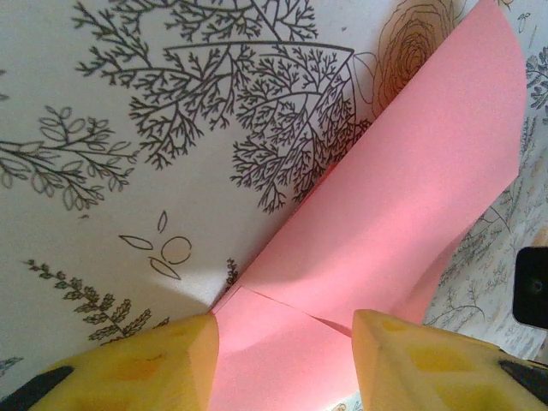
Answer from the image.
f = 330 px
Along the line the hand is pointing, how far ahead of the fingertips does the pink paper at 373,237 lie?
0.029 m

The pink paper at 373,237 is to the right of the end effector, true? Return a boolean.
true

on the wrist cam picture how far up or down is the pink paper at 373,237 from where the fingers aim
0.012 m up

